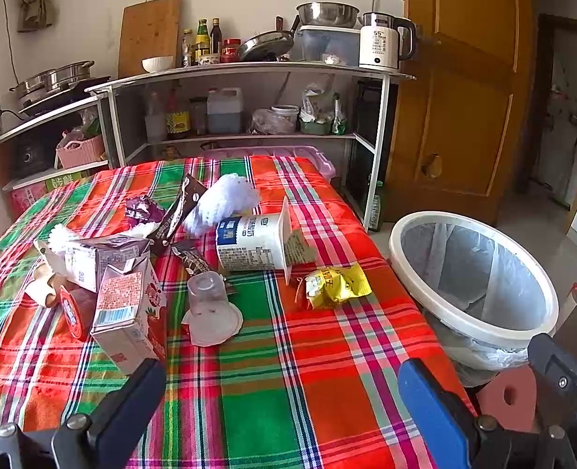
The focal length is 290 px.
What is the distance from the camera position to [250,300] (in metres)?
0.233

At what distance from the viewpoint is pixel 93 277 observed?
0.190 metres

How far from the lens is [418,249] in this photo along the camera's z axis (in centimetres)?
38.9

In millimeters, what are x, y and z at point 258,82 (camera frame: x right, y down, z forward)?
(-138, -741, 1258)

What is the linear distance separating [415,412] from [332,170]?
3.317ft

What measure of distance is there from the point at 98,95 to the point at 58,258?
2.942 feet

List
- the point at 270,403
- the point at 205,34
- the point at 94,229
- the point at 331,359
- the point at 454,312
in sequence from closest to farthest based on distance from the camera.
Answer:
the point at 270,403, the point at 331,359, the point at 454,312, the point at 94,229, the point at 205,34

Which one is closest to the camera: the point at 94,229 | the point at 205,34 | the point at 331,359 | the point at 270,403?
the point at 270,403

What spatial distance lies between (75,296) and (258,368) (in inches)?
6.23

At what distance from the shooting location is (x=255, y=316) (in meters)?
0.219

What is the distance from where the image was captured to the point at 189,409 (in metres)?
0.147

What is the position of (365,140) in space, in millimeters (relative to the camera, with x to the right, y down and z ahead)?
(333, -419, 1189)

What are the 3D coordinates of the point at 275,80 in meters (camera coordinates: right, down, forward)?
(-0.059, -0.759, 1.273)

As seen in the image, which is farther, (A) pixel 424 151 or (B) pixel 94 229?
(A) pixel 424 151

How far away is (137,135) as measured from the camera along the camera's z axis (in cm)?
110.3

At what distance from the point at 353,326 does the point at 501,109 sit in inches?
59.29

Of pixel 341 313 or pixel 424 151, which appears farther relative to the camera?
pixel 424 151

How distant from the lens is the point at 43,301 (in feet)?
0.609

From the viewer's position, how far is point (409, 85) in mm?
1034

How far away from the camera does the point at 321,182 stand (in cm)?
45.9

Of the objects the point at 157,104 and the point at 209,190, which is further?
the point at 157,104

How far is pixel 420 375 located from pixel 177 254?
243 millimetres

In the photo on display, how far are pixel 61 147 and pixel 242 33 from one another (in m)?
0.937
